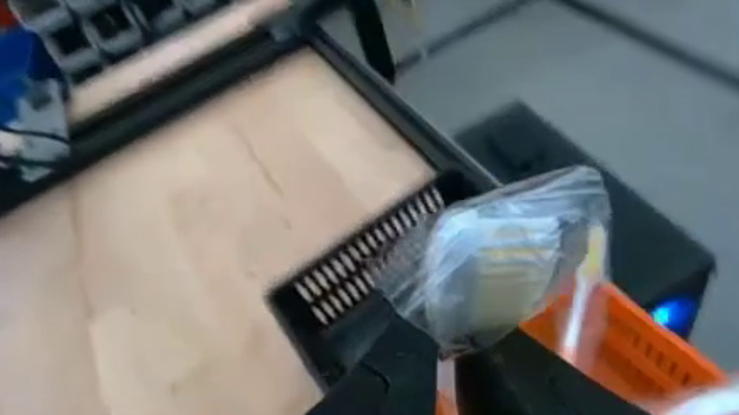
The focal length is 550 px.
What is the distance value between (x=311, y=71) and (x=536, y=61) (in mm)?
1412

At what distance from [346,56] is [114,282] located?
30.3 centimetres

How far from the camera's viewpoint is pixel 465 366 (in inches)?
3.38

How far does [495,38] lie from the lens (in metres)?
1.96

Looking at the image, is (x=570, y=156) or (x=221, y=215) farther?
(x=570, y=156)

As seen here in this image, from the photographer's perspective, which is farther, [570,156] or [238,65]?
[570,156]

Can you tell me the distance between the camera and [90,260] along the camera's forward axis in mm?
491

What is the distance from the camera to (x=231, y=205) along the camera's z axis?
0.48m

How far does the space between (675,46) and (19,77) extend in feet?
7.36

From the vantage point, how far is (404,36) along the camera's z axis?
2140 millimetres

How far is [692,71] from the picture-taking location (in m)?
1.58

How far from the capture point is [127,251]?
1.593 feet

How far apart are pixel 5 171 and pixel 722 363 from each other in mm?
1220

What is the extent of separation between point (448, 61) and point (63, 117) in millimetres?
1519

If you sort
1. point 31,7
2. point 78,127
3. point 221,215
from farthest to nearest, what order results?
point 31,7 → point 78,127 → point 221,215

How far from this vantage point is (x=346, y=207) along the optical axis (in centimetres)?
44.4

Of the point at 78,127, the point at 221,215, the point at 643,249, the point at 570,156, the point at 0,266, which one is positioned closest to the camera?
the point at 221,215

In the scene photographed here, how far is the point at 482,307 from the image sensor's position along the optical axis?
84 millimetres

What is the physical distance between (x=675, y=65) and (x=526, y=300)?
183.4 cm

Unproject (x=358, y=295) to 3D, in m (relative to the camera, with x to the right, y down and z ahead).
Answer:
(-0.007, 0.060, 0.370)

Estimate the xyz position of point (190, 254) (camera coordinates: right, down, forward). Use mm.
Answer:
(-148, 40, 460)

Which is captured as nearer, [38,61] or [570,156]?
[570,156]

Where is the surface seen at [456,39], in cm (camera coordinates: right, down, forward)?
(32.2, -61.5, 202.4)
